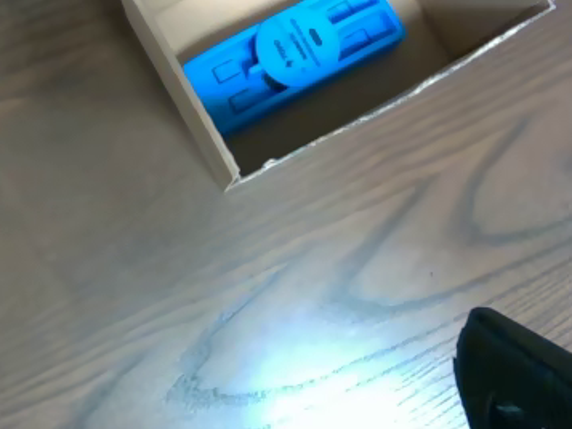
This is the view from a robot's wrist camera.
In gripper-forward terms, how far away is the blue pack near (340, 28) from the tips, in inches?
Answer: 10.6 in
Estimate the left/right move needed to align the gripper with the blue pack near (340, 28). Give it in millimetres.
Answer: 83 mm to the right
